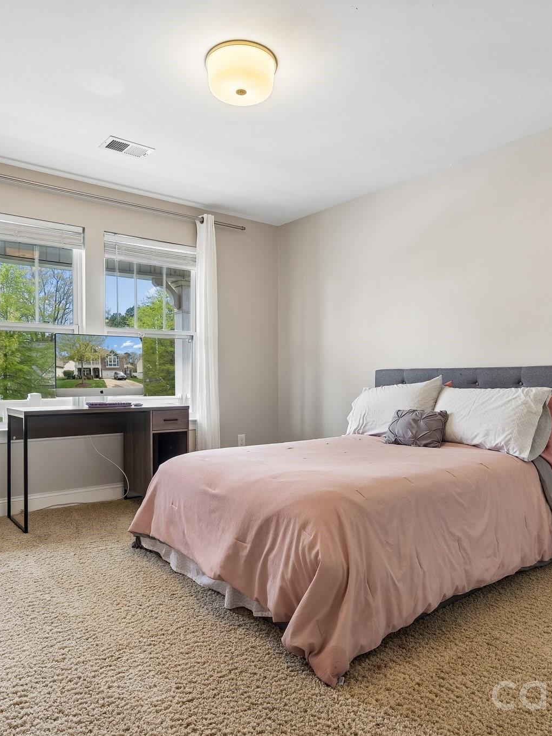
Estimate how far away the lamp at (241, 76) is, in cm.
231.8
